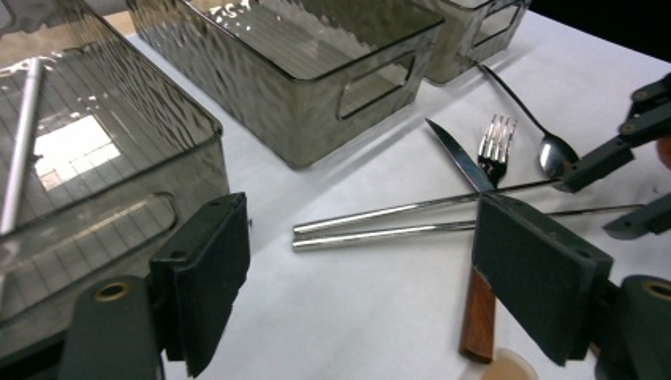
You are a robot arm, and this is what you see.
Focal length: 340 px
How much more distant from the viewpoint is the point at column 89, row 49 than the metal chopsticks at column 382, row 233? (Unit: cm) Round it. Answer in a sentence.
With the metal chopsticks at column 382, row 233 set to zero depth, the point at column 89, row 49 sits at 7 cm.
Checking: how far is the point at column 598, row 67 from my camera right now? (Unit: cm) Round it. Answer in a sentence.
The point at column 598, row 67 is at a depth of 40 cm.
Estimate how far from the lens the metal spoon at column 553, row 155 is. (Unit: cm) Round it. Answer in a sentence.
The metal spoon at column 553, row 155 lies at roughly 28 cm from the camera.
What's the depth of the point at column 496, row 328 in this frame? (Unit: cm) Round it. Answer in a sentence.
The range from the camera to the point at column 496, row 328 is 19 cm.
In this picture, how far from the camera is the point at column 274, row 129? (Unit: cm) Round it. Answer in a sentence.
In camera coordinates, the point at column 274, row 129 has a depth of 24 cm.
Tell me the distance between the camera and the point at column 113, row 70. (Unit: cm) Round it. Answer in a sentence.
From the viewpoint of this photo, the point at column 113, row 70 is 27 cm away.
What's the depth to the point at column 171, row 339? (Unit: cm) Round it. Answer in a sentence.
Judging by eye, the point at column 171, row 339 is 7 cm from the camera.
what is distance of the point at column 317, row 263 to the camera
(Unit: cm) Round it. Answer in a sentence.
In this image, the depth of the point at column 317, row 263 is roughly 21 cm.
